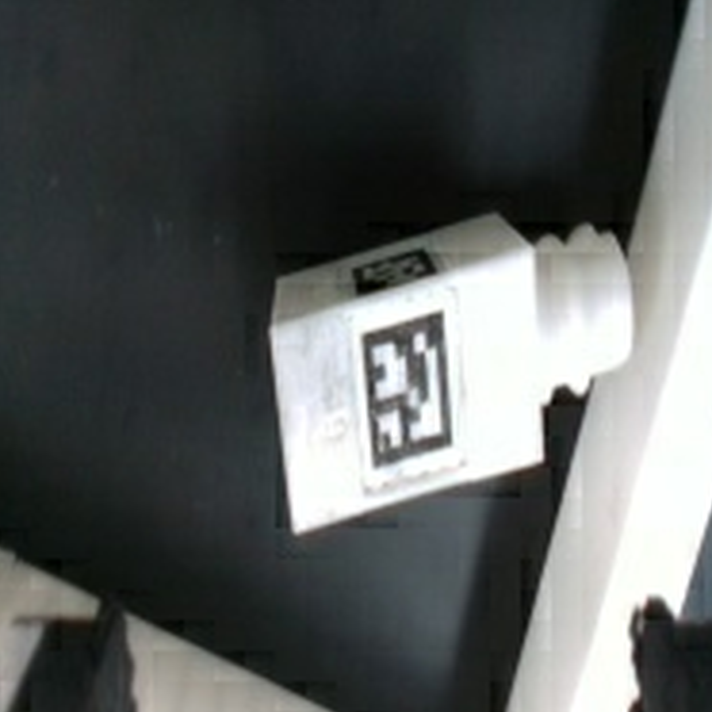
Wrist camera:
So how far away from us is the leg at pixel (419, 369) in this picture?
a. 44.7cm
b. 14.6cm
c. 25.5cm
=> b. 14.6cm
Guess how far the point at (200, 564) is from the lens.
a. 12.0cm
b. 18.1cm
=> b. 18.1cm
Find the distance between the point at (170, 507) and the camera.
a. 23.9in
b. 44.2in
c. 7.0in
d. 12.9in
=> c. 7.0in
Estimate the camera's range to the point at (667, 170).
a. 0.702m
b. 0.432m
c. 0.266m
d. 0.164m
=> d. 0.164m
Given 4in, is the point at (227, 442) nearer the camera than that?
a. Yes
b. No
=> b. No
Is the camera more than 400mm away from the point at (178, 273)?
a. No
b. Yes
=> a. No
